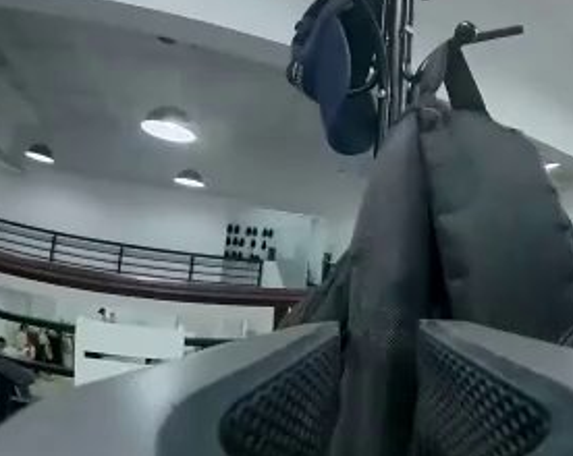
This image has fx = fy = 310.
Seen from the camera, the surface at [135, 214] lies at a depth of 6.35 m.
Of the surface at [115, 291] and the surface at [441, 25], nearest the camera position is the surface at [115, 291].
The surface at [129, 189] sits 6.30 m from the camera.
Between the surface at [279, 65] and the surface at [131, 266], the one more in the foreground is the surface at [279, 65].
